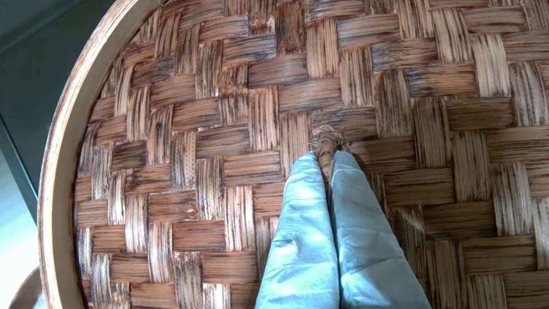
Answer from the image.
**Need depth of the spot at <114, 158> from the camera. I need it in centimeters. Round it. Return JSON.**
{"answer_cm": 19}

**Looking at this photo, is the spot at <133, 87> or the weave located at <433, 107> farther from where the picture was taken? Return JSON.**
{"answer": "spot at <133, 87>"}

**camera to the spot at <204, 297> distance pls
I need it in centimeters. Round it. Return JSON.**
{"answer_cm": 16}

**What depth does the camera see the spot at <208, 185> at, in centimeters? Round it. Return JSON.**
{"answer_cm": 17}

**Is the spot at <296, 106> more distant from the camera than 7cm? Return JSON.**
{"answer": true}

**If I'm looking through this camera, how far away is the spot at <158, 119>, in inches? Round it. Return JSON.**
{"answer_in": 7}

